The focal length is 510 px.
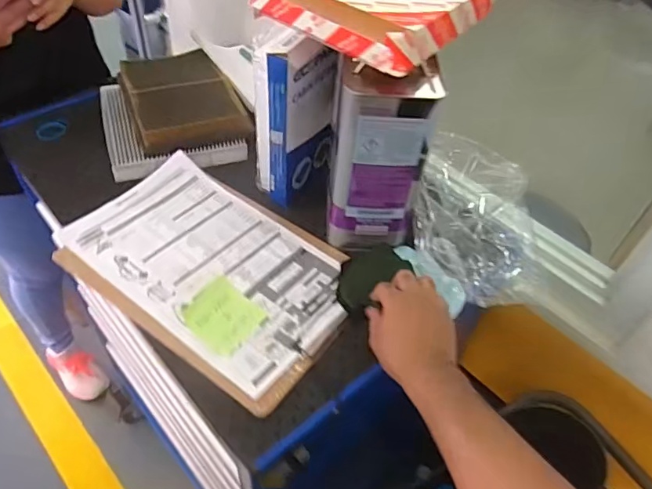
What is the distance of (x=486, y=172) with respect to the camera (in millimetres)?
710

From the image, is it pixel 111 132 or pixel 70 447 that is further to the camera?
pixel 70 447

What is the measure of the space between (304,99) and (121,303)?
0.325 m

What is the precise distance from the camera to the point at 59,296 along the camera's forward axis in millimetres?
1394

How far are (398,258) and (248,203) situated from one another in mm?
225

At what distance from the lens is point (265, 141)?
66.8cm

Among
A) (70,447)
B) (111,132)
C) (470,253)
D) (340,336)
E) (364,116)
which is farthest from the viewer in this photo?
(70,447)

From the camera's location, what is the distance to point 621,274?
2.266 ft

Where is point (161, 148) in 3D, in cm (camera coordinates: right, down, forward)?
(-23.9, -13.9, 74.0)

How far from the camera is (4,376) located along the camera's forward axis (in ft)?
5.325

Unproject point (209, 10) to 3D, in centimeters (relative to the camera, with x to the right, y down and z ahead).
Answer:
(-24.2, -48.6, 106.1)

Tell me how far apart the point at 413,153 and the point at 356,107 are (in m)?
0.086

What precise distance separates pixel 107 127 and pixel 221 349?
0.443m

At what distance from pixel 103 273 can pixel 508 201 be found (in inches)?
21.13

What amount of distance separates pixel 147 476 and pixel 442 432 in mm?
1208

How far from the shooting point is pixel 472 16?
58.5 centimetres

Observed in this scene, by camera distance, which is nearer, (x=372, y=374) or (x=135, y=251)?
(x=372, y=374)

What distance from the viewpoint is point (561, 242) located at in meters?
0.776

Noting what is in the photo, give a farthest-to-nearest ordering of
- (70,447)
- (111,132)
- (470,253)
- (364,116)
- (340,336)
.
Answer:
(70,447) → (111,132) → (470,253) → (340,336) → (364,116)

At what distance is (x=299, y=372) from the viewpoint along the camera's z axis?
545 millimetres

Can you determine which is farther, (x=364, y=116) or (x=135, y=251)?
(x=135, y=251)

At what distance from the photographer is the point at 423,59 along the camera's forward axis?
20.58 inches

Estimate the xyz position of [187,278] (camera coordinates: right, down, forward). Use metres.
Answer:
(-0.168, 0.041, 0.619)
